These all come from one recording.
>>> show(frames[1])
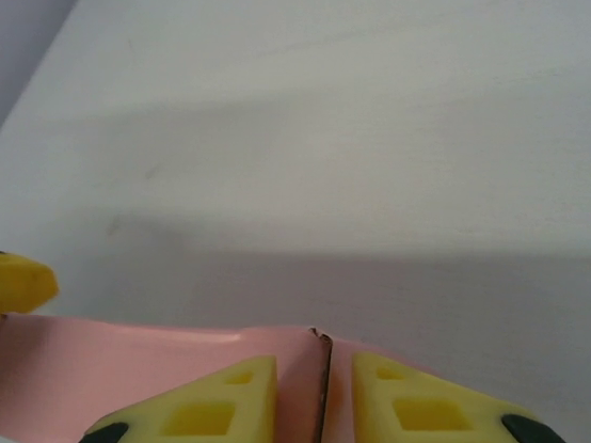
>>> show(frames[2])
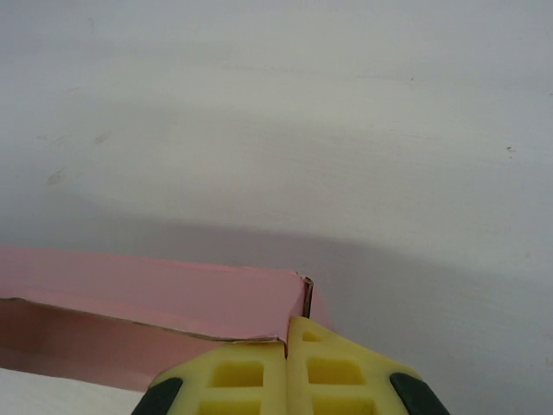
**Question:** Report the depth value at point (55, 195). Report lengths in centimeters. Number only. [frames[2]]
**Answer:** 28.9

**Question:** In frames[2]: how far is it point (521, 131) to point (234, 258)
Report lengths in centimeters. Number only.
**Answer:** 21.7

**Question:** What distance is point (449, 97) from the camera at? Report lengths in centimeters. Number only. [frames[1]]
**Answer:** 22.4

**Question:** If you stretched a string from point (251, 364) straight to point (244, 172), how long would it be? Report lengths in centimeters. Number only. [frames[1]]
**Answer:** 20.8

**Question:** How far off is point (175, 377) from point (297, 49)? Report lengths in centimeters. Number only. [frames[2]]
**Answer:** 32.0

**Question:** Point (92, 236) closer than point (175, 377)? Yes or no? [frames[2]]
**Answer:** No.

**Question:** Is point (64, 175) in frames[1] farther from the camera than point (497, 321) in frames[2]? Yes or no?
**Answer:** Yes.

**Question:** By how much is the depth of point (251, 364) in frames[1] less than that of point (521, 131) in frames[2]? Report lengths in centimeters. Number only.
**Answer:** 14.6

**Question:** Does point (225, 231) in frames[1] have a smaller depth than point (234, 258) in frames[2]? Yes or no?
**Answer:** No.

